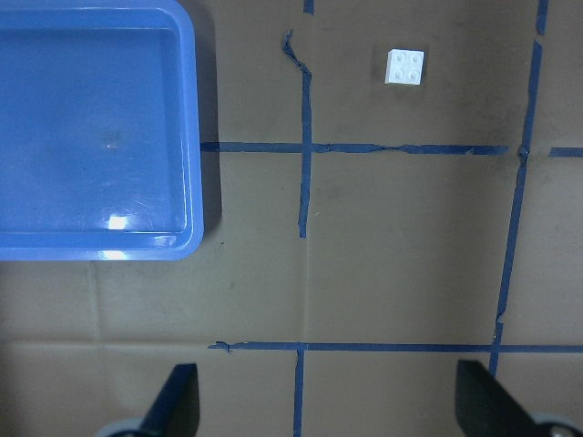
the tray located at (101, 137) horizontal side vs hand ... left
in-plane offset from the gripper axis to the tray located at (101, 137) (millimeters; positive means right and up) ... [-222, 112]
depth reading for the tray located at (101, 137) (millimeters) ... 462
